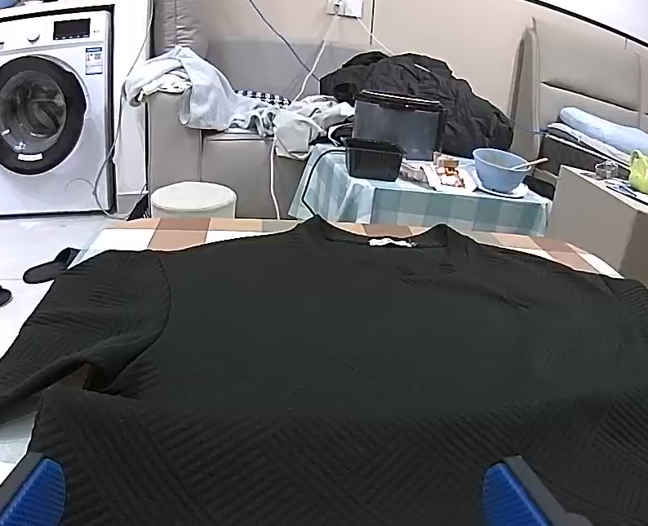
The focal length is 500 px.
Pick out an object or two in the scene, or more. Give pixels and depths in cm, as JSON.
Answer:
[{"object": "checked table", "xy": [197, 229], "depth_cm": 66.8}]

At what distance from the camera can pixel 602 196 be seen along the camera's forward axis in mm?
977

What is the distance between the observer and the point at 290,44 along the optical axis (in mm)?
2396

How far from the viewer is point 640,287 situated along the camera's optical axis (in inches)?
26.29

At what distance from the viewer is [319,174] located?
5.081 ft

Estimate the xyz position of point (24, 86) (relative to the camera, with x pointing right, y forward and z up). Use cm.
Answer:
(-120.7, 172.1, 76.7)

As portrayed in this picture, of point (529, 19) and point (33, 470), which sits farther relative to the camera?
point (529, 19)

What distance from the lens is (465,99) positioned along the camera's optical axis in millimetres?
1915

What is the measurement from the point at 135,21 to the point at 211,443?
1.968 metres

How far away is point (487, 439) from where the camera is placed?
1.051 ft

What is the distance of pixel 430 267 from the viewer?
24.23 inches

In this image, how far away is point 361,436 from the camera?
1.009ft

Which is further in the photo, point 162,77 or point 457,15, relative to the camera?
point 457,15

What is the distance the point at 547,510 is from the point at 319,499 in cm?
20.4

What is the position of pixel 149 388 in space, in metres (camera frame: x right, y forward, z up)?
(-0.126, 0.341, -0.090)

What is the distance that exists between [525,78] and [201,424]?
3.101m

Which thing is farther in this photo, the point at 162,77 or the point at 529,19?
the point at 529,19

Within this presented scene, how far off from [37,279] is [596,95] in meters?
3.322
